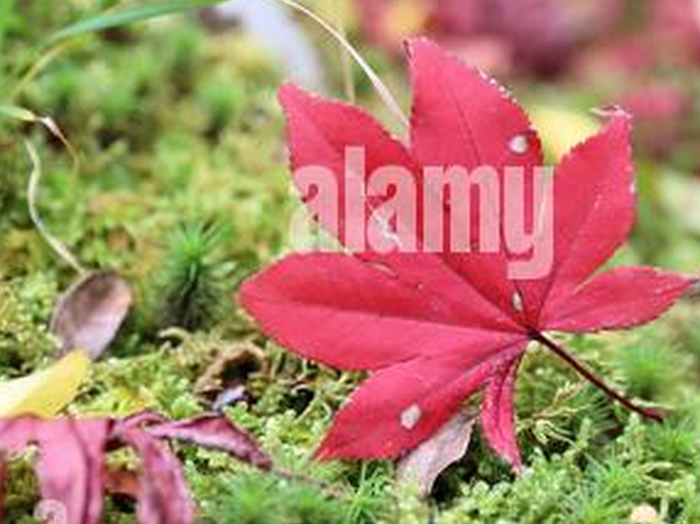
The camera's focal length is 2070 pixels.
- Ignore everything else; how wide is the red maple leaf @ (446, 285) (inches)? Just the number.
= 2.4
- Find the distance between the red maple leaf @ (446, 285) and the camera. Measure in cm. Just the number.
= 29.3
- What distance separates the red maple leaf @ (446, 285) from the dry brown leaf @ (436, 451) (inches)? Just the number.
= 1.0
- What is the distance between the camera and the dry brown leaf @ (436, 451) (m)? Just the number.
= 0.298
